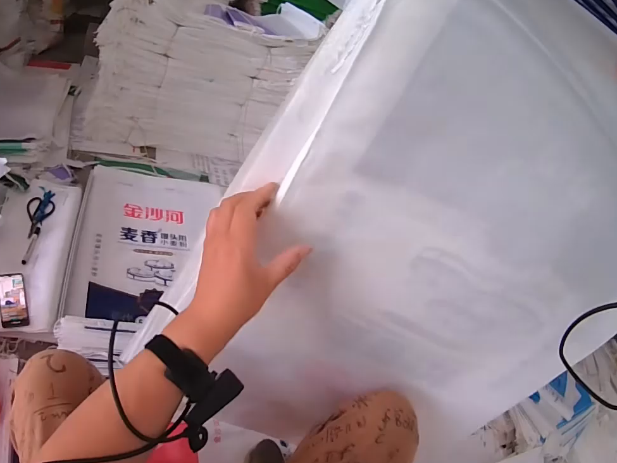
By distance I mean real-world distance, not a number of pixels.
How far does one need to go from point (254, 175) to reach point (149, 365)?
0.23 meters

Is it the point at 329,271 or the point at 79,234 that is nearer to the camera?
the point at 329,271

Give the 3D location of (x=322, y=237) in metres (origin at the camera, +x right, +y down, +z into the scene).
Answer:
(0.016, 0.007, 0.433)

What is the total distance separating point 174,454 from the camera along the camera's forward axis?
29.32 inches

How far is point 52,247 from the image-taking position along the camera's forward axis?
36.45 inches

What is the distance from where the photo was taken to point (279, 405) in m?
0.67

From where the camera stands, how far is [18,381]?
336 millimetres

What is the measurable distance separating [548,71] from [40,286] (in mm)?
1079

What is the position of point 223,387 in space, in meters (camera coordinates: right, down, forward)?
(-0.083, 0.159, 0.369)

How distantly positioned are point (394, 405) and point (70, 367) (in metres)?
0.43

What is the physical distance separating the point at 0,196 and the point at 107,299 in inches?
19.71

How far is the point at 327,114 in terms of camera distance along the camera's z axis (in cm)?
33.3

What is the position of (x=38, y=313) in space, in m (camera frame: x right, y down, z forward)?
(-0.653, 0.196, 0.771)

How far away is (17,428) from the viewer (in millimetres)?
316

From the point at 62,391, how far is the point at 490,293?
50.5 cm

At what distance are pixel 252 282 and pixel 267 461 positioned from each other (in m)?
0.65

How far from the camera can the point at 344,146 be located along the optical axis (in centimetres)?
35.2

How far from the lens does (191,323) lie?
1.174 ft

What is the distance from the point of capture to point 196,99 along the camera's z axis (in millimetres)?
1585
